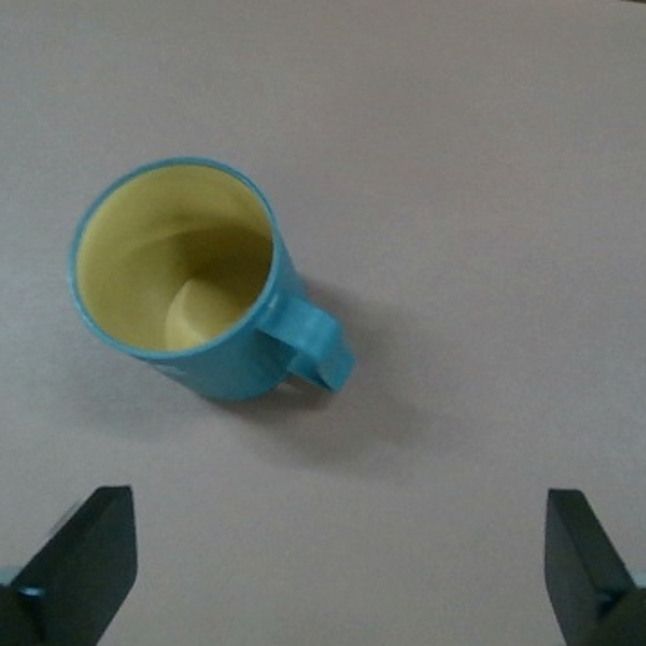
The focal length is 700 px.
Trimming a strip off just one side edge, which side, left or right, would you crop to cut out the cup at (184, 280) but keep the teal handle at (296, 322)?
Left.

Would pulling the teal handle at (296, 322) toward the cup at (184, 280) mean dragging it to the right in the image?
No.

